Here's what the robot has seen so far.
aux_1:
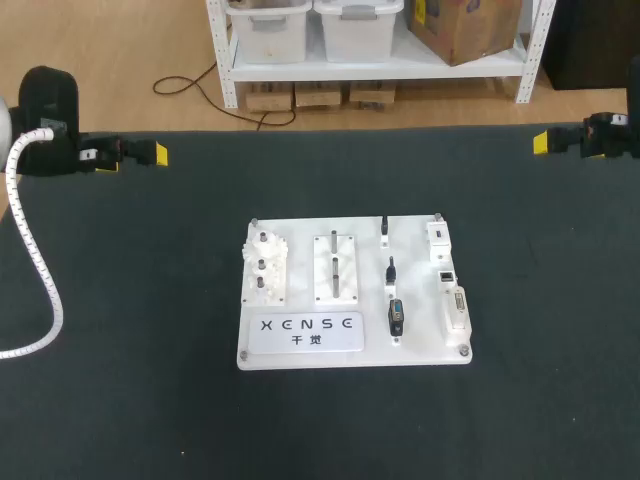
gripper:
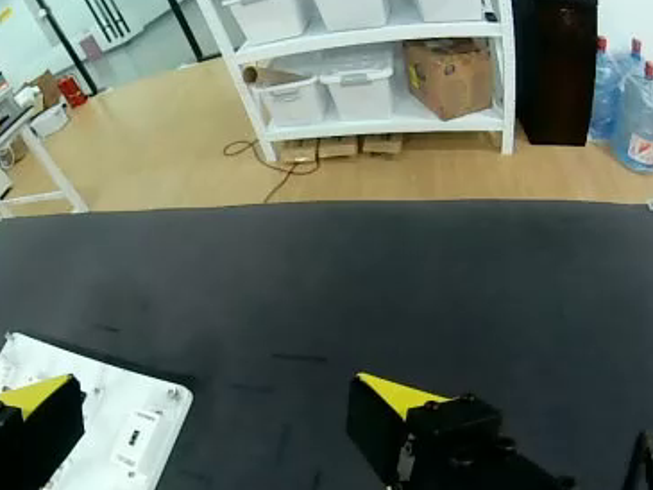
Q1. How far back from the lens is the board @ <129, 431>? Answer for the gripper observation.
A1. 0.239 m

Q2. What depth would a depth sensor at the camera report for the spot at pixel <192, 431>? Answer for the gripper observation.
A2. 0.263 m

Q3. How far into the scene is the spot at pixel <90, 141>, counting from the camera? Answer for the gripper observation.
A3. 2.430 m

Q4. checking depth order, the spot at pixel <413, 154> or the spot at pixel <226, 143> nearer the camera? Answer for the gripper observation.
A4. the spot at pixel <413, 154>

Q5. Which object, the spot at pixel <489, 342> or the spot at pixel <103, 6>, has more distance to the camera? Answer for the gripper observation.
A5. the spot at pixel <103, 6>

